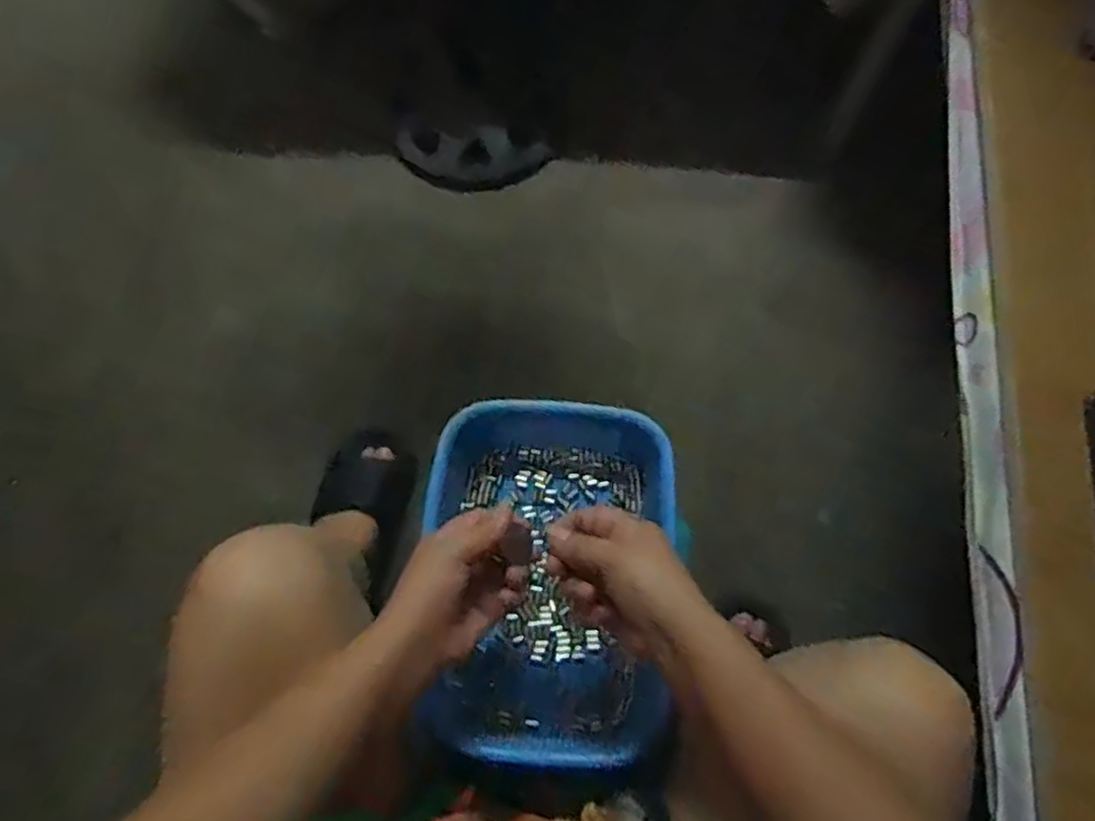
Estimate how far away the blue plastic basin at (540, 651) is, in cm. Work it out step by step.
Endpoints: (551, 400), (554, 771)
True size ≈ 32.4 cm
Size in pixels = √((554 − 551)² + (771 − 400)²) = 371 px
Focal length ≈ 720 px
Distance = focal length × true size / size in pixels = 720 × 32.4 / 371 = 62.9 cm
